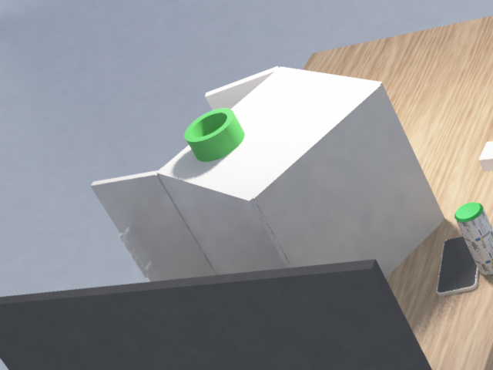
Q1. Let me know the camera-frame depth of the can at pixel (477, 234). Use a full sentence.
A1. The range from the camera to the can at pixel (477, 234) is 220 cm.

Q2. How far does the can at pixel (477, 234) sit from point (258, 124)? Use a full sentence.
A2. A string stretched from point (258, 124) to the can at pixel (477, 234) would measure 47 cm.

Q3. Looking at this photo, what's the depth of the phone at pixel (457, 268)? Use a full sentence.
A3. From the viewpoint of this photo, the phone at pixel (457, 268) is 230 cm away.

